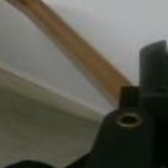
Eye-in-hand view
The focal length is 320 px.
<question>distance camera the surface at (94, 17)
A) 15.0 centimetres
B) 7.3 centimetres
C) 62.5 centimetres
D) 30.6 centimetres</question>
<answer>D)</answer>
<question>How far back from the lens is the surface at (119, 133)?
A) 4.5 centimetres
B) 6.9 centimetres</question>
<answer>B)</answer>
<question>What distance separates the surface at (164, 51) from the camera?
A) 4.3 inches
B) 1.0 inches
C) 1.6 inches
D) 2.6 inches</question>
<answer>A)</answer>
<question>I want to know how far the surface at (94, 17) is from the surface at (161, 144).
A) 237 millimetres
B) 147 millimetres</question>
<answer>A)</answer>
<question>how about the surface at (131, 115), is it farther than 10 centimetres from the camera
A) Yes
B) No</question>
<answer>B)</answer>
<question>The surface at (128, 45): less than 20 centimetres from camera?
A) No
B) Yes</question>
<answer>A)</answer>
